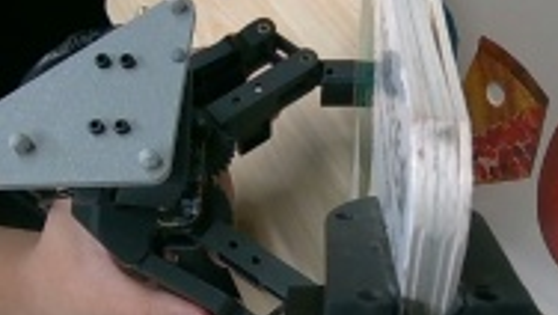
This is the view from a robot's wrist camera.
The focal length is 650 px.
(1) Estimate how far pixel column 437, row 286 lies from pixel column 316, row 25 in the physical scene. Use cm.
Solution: 28 centimetres
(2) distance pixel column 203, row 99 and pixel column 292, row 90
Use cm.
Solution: 4 centimetres
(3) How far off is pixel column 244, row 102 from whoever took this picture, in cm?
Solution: 26 centimetres
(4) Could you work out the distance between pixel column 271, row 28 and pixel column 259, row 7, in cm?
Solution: 12 centimetres
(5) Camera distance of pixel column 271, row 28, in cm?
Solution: 27 centimetres
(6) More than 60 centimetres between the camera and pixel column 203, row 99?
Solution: No
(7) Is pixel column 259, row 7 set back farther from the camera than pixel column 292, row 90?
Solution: Yes
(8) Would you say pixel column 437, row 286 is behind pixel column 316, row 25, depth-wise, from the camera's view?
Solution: No
